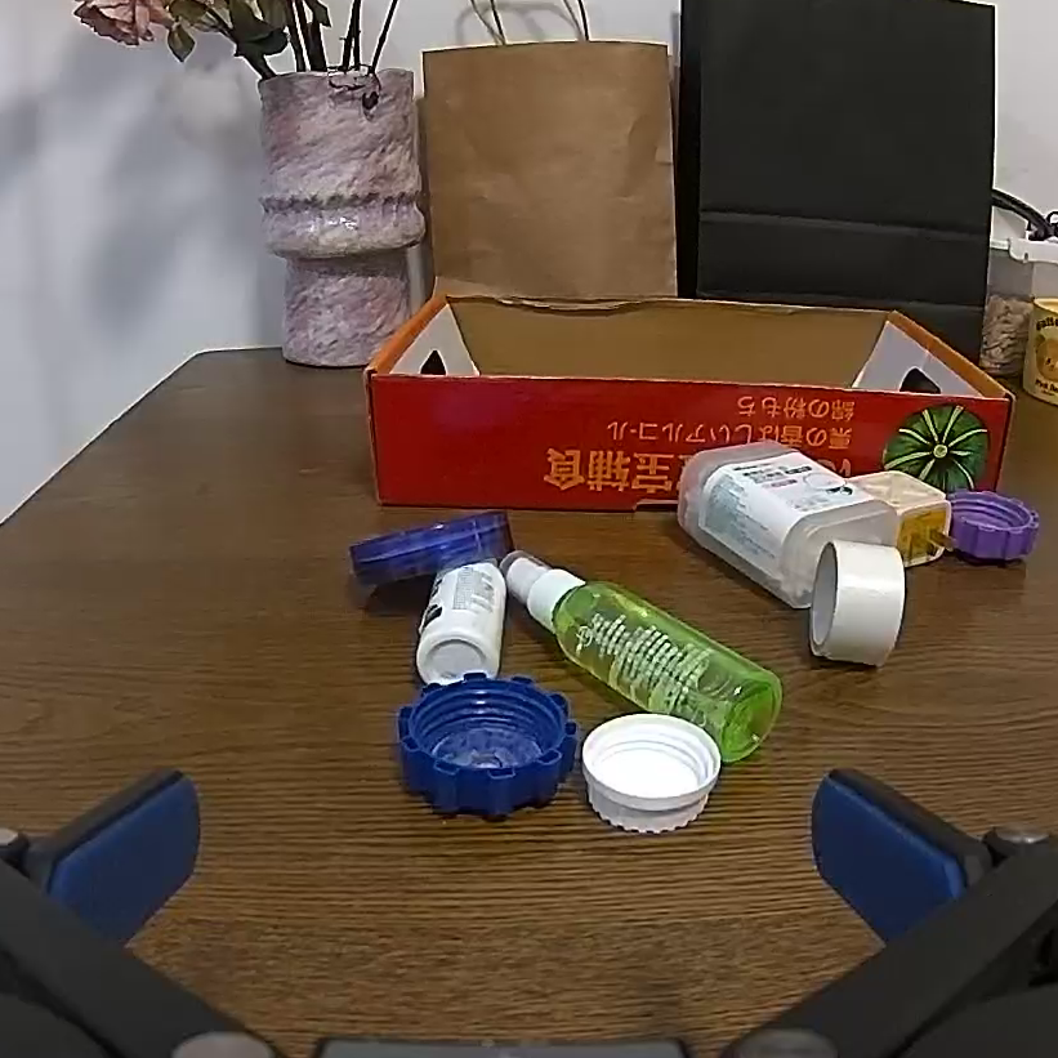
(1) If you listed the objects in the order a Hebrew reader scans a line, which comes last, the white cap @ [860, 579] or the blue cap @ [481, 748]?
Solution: the blue cap
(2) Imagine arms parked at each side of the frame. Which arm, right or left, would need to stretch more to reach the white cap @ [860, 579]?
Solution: left
